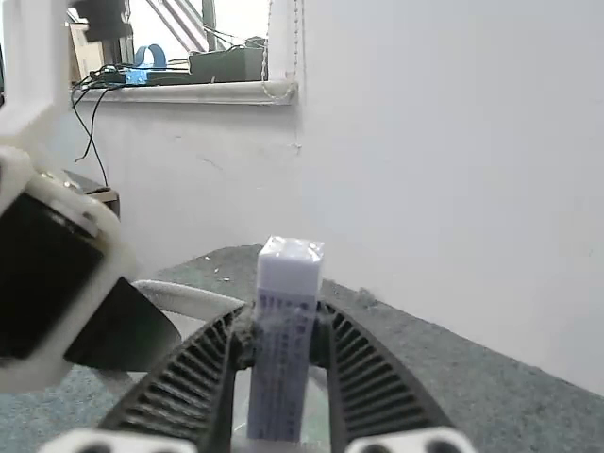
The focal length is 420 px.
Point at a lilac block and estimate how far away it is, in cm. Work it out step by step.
Location: (289, 273)
Opposite edges: (255, 336), (310, 342)
Size in the image = √((310 - 255)² + (342 - 336)²) = 55 px
Actual size ≈ 1.5 cm
Depth = focal length · actual size / size in the image = 420 · 1.5 / 55 = 11.5 cm
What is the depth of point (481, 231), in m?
0.420
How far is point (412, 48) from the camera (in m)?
0.423
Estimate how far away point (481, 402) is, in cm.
35.3
